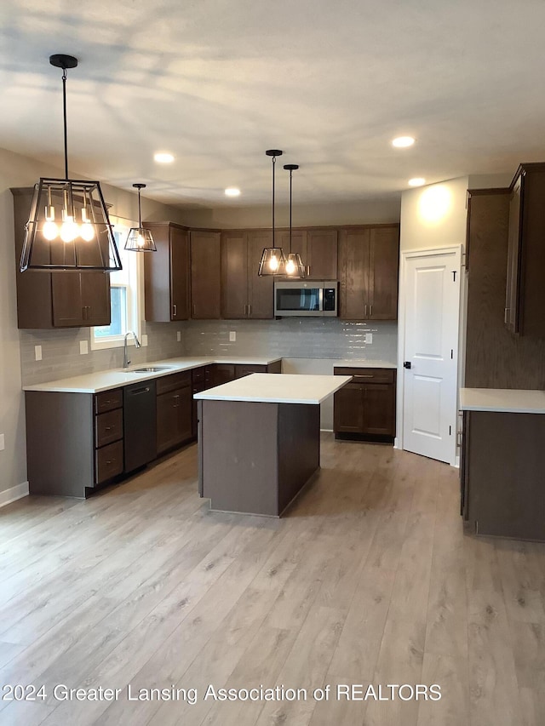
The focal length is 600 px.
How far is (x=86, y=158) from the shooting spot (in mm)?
4703

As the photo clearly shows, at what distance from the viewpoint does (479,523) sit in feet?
12.7

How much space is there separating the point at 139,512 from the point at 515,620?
8.41ft

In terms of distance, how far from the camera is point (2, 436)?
14.5 feet

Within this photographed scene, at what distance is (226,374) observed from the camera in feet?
22.5

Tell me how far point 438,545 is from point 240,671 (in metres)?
1.72

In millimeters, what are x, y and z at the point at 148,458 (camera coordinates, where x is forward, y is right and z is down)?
(5371, -1110, 855)

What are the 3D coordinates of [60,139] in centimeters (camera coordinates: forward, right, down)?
(417, -147, -156)

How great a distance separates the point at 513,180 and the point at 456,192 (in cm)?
122

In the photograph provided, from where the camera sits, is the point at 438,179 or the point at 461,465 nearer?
the point at 461,465

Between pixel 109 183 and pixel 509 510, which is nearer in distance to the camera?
pixel 509 510

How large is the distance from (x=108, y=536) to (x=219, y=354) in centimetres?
385

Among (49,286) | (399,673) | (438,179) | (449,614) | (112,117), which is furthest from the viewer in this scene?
(438,179)

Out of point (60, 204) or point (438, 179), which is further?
point (438, 179)

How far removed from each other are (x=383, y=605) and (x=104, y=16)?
2.91 m

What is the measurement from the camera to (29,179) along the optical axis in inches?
184

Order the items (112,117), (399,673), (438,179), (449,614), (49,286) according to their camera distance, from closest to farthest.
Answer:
(399,673) → (449,614) → (112,117) → (49,286) → (438,179)

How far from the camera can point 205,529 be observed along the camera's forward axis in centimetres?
396

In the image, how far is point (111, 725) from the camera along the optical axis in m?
2.12

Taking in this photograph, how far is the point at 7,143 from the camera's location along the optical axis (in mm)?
4258

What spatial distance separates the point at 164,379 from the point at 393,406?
2382 mm

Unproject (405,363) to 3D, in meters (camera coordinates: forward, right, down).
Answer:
(6.02, 1.34, 0.00)

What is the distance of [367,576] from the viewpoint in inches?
129
